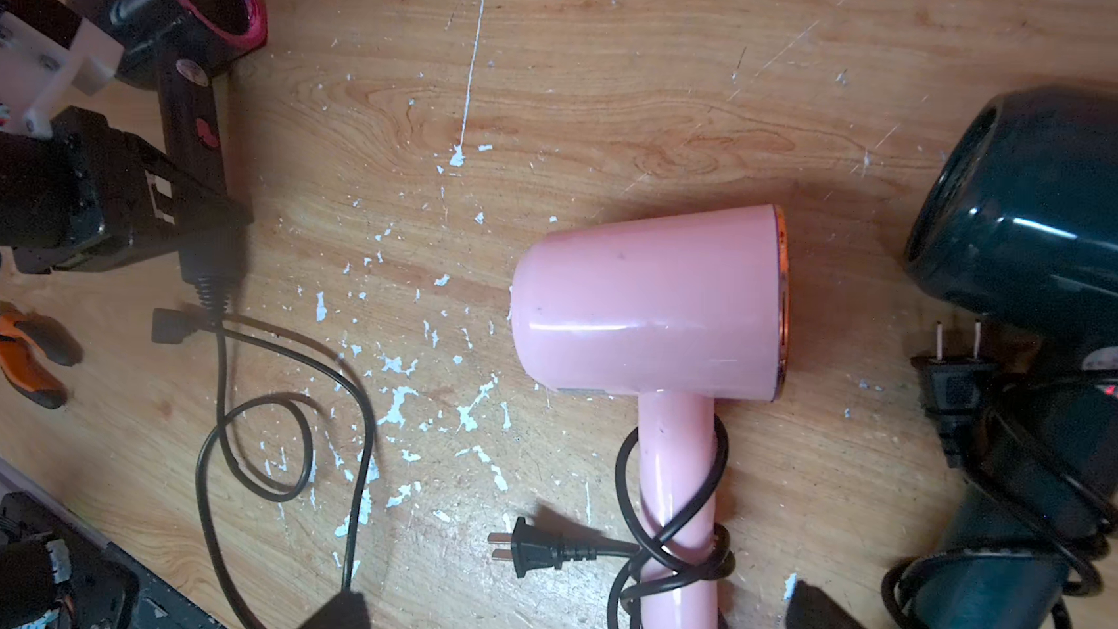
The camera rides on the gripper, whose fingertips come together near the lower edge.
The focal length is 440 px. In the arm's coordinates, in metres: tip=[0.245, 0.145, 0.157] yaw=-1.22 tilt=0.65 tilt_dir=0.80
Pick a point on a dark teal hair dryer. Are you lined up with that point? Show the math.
Dark teal hair dryer: pixel (1082, 216)
Where the gripper would land if it went straight down: (655, 517)
Offset right in the picture ≈ 0.136 m
Offset up in the picture ≈ 0.097 m
Picture right, in the arm's axes = (cos(yaw), sin(yaw)) = (cos(-1.22), sin(-1.22)) = (0.344, -0.939)
Picture up, in the arm's axes = (-sin(yaw), cos(yaw)) = (0.939, 0.344)
Move = offset right · picture right + offset up · picture up = 0.136 · (0.344, -0.939) + 0.097 · (0.939, 0.344) = (0.138, -0.094) m
New position = tip + move = (0.245, 0.145) + (0.138, -0.094) = (0.383, 0.051) m
Distance to move = √(0.138² + (-0.094)²) = 0.167 m
Lined up (within 0.02 m)? 0.167 ≥ 0.02, so no
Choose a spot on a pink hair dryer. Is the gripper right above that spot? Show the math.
Pink hair dryer: pixel (644, 304)
Where the gripper would land if it went straight down: (655, 517)
Offset right in the picture ≈ 0.001 m
Offset up in the picture ≈ 0.081 m
Picture right, in the arm's axes = (cos(yaw), sin(yaw)) = (cos(-1.22), sin(-1.22)) = (0.344, -0.939)
Picture up, in the arm's axes = (-sin(yaw), cos(yaw)) = (0.939, 0.344)
Move = offset right · picture right + offset up · picture up = 0.001 · (0.344, -0.939) + 0.081 · (0.939, 0.344) = (0.076, 0.027) m
New position = tip + move = (0.245, 0.145) + (0.076, 0.027) = (0.321, 0.172) m
Distance to move = √(0.076² + 0.027²) = 0.081 m
Lined up (within 0.02 m)? 0.081 ≥ 0.02, so no
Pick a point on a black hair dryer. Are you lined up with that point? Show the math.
Black hair dryer: pixel (185, 99)
Where the gripper would land if it went straight down: (655, 517)
Offset right in the picture ≈ -0.346 m
Offset up in the picture ≈ 0.256 m
Picture right, in the arm's axes = (cos(yaw), sin(yaw)) = (cos(-1.22), sin(-1.22)) = (0.344, -0.939)
Picture up, in the arm's axes = (-sin(yaw), cos(yaw)) = (0.939, 0.344)
Move = offset right · picture right + offset up · picture up = -0.346 · (0.344, -0.939) + 0.256 · (0.939, 0.344) = (0.121, 0.413) m
New position = tip + move = (0.245, 0.145) + (0.121, 0.413) = (0.366, 0.558) m
Distance to move = √(0.121² + 0.413²) = 0.430 m
Lined up (within 0.02 m)? 0.430 ≥ 0.02, so no
